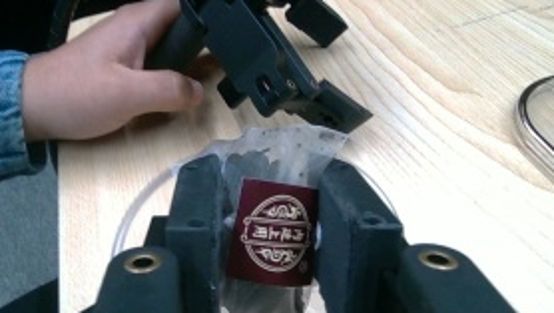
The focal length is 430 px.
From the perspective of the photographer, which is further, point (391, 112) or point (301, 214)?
point (391, 112)

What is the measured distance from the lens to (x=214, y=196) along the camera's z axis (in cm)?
8.3

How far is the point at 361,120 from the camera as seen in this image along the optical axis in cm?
23.9

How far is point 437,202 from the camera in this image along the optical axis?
0.737ft

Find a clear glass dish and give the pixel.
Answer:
(144,210)

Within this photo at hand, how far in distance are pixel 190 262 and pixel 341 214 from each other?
28mm

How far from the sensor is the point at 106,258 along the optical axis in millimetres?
204

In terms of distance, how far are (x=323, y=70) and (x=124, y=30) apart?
0.137 metres

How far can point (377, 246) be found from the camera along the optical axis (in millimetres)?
75

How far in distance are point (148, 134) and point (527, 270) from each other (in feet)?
0.680

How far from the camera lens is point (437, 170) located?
0.239 metres

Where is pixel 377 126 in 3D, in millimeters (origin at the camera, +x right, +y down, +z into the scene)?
(58, -17, 263)

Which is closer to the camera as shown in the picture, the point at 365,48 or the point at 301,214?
the point at 301,214

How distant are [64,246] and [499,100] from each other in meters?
0.259

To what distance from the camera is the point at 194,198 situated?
3.25 inches

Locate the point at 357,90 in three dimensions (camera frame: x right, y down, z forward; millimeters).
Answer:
(51, -42, 287)

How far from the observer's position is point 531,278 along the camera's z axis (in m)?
0.196

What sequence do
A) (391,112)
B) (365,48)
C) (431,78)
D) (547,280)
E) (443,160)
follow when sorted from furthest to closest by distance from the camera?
(365,48)
(431,78)
(391,112)
(443,160)
(547,280)
